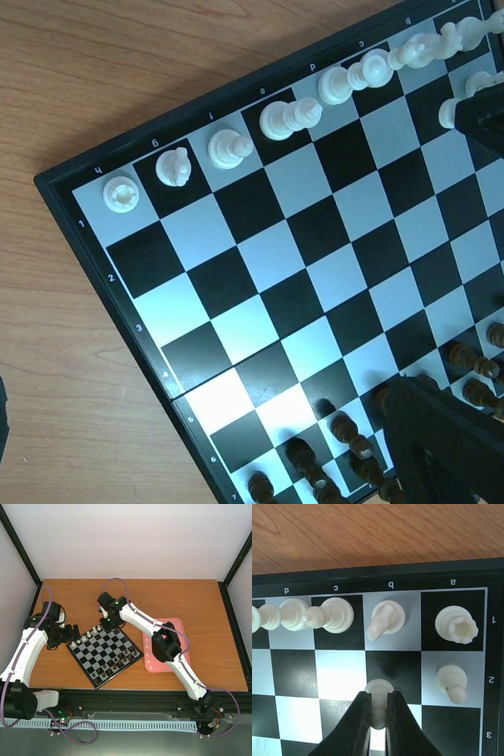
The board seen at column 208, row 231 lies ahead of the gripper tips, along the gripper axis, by 134 millimetres.
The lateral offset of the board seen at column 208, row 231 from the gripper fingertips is 6 millimetres right.
